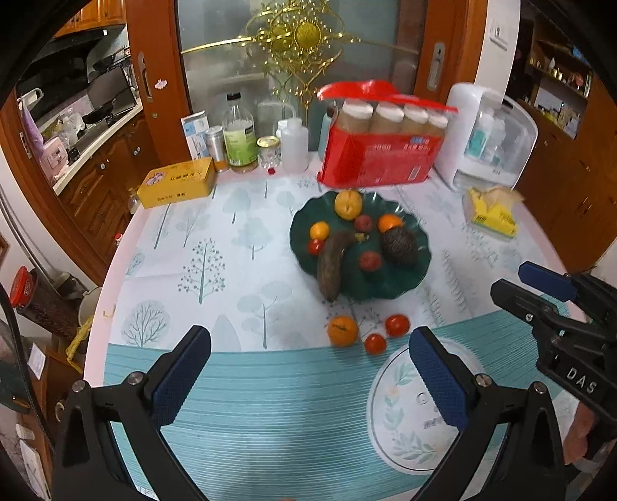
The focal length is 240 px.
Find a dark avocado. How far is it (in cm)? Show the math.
Pixel: (399, 246)
Edges: (399, 226), (399, 265)
Apparent size = 265 - 226 = 39 px
Real size ≈ 5.9 cm
Distance = focal length × real size / apparent size = 240 × 5.9 / 39 = 36.3 cm
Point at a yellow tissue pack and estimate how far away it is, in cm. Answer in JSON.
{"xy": [487, 209], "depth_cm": 40.1}
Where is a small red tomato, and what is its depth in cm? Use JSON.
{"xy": [397, 324], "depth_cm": 28.9}
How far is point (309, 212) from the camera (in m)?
0.417
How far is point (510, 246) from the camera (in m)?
0.413
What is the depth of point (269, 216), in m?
0.437
